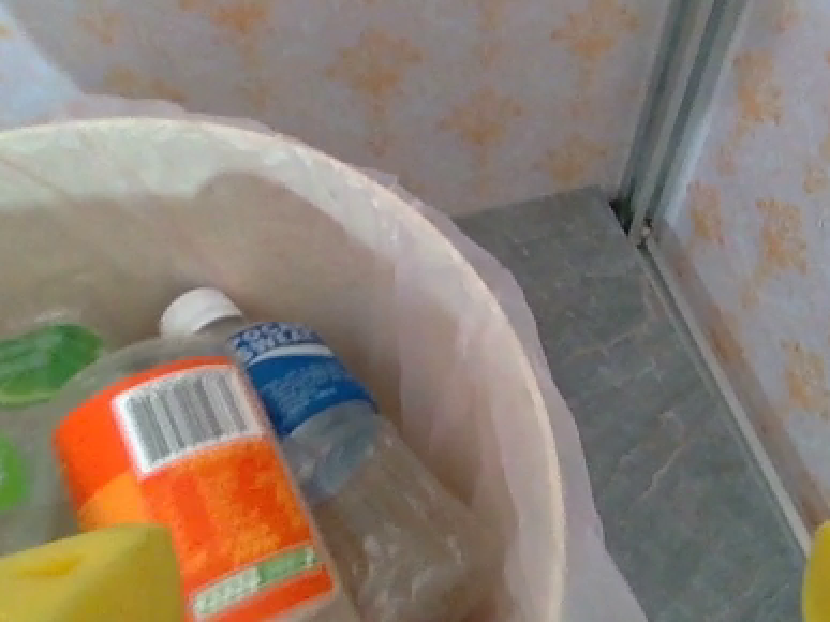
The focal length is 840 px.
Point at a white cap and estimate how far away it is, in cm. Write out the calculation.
Position in the image: (196, 307)
Edge pixels: (159, 325), (229, 298)
Span in the image = √((229 - 159)² + (325 - 298)²) = 75 px
True span ≈ 3.0 cm
Depth = focal length × true span / span in the image = 840 × 3.0 / 75 = 33.6 cm
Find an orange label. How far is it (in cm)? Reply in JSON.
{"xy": [172, 447], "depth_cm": 22.4}
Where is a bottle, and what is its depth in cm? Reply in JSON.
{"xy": [410, 552], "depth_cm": 26.4}
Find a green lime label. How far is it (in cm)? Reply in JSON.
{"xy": [24, 369], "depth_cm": 27.8}
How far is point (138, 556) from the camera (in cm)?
8.4
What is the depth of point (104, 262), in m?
0.322
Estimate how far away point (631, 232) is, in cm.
67.1
